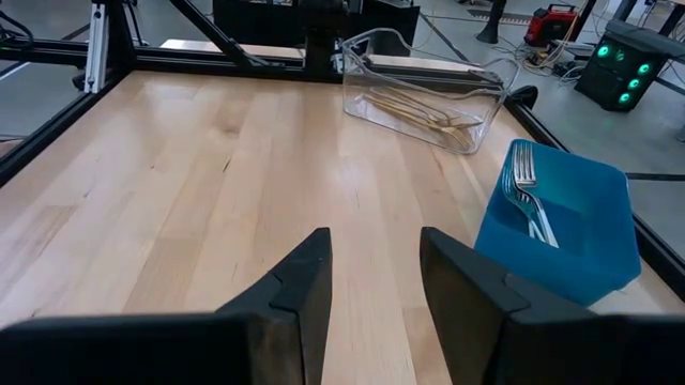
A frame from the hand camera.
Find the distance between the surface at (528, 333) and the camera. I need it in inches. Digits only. 2.1
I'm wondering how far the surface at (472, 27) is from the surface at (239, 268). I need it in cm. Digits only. 477.3
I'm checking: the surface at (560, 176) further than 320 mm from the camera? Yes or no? yes
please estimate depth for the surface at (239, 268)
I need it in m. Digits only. 0.321
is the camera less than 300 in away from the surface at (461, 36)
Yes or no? yes
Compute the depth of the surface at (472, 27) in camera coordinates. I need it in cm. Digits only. 425.2
